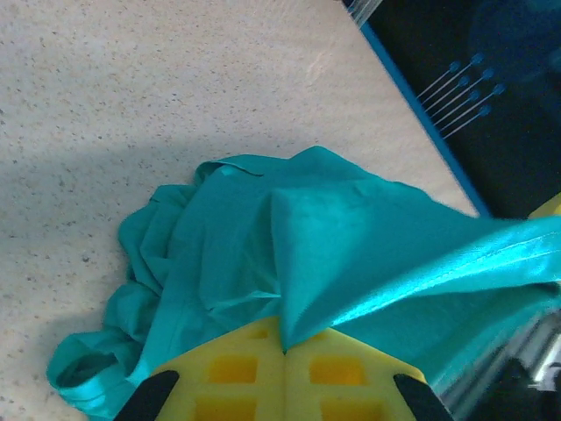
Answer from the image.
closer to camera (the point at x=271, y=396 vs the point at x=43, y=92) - The point at x=271, y=396.
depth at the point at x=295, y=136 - 484 mm.
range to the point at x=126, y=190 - 327 mm.
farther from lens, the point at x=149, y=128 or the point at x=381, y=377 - The point at x=149, y=128.
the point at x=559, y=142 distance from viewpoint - 582 mm.
